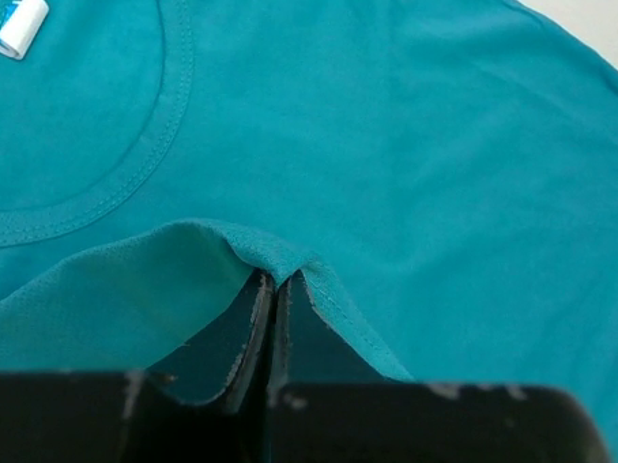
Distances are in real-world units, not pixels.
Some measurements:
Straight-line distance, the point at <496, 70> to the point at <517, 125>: 4cm.
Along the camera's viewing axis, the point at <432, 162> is 33cm out.
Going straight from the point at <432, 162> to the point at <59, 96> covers 21cm.
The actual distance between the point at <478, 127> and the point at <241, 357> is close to 32cm.
